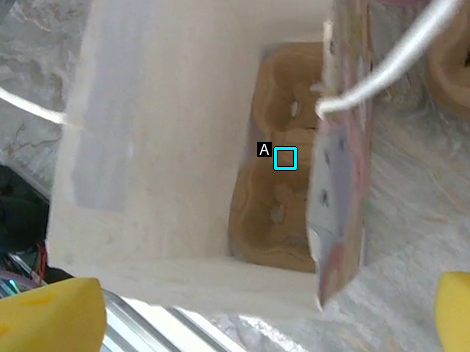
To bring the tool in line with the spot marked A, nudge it right.
